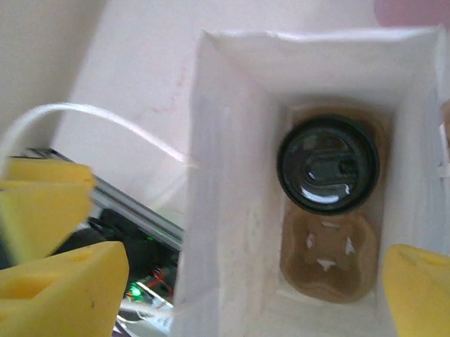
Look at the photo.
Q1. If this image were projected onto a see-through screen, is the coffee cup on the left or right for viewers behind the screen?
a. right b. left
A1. b.

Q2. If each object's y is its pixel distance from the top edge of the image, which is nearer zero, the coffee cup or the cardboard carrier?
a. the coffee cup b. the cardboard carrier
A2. a.

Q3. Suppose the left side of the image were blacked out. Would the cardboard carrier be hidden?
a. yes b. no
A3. b.

